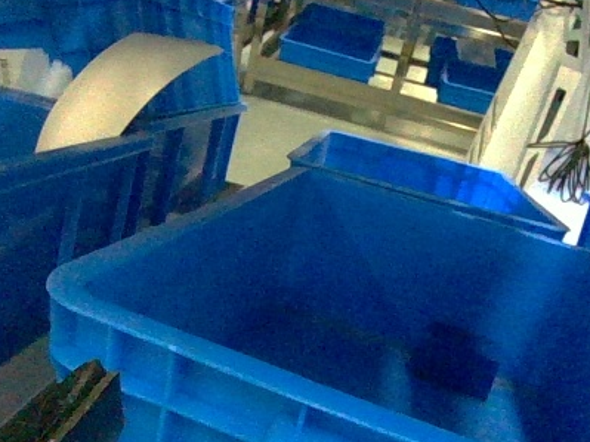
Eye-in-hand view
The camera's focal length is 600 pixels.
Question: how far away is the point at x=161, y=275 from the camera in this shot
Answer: Depth: 0.336 metres.

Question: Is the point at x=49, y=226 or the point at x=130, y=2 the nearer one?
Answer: It's the point at x=49, y=226.

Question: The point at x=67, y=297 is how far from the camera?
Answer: Roughly 0.234 metres from the viewpoint.

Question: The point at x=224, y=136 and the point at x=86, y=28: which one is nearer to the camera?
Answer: Going with the point at x=86, y=28.

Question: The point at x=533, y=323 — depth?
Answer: It's about 0.583 metres away.

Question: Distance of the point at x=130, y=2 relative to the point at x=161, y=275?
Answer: 0.441 metres or so.

